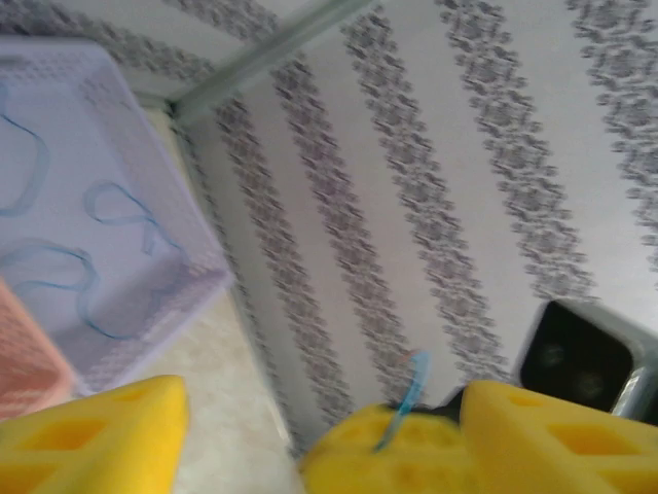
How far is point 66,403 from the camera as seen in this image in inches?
2.97

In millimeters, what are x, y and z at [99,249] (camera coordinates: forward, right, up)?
(494, -274, 1)

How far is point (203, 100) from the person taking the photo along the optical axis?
2.317ft

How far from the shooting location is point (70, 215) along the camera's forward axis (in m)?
0.475

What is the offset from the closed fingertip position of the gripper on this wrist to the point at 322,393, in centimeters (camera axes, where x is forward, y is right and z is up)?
(63.7, -0.1, -22.4)

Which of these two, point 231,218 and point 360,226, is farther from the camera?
point 231,218

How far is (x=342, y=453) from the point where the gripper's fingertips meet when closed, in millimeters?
40

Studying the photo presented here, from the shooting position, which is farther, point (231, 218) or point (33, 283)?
point (231, 218)

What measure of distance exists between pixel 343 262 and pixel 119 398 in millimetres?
594

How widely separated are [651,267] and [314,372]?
20.53 inches

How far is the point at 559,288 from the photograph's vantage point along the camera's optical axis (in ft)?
1.765

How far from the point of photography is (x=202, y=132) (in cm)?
73.8

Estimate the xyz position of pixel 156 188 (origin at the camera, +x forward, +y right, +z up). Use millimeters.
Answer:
(550, -226, 84)

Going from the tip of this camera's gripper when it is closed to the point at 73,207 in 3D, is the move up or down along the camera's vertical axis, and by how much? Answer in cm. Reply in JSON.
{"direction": "up", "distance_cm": 8.6}

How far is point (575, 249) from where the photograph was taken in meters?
0.522

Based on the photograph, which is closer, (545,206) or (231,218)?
(545,206)

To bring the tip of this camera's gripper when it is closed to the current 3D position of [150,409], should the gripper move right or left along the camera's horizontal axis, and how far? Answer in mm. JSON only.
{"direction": "left", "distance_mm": 34}

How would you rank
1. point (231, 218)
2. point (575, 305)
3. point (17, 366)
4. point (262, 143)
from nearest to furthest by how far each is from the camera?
point (575, 305) < point (17, 366) < point (262, 143) < point (231, 218)

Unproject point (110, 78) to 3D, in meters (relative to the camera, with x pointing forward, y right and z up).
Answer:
(0.498, -0.263, 0.213)

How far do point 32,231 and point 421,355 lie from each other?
547 mm

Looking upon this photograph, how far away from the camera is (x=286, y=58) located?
639mm

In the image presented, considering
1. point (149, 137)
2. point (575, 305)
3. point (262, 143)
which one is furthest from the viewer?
point (262, 143)

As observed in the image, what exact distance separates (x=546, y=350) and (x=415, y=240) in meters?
0.459

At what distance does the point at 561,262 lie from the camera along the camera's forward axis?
1.743ft

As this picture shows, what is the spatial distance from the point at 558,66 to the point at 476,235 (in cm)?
23.1

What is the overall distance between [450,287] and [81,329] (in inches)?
19.11

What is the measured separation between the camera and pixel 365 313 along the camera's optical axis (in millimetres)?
667
